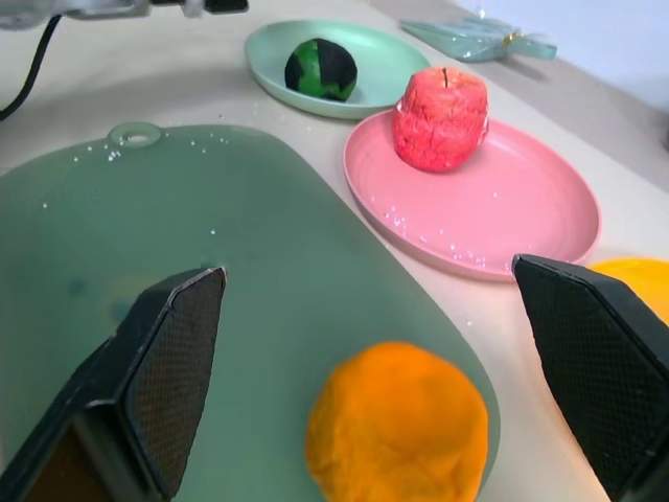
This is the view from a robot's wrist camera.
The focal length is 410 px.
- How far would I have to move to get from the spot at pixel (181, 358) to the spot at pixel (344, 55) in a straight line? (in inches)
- ~14.0 inches
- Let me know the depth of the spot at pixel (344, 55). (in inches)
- ~14.5 inches
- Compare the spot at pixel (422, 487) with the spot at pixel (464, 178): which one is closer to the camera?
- The spot at pixel (422, 487)
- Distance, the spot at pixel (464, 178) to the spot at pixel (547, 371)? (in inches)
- ~10.9 inches
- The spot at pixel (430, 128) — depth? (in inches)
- ~12.1 inches
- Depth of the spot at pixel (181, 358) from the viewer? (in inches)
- ~2.9 inches
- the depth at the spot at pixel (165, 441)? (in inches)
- ~2.6 inches
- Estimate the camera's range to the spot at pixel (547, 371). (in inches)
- ~3.4 inches
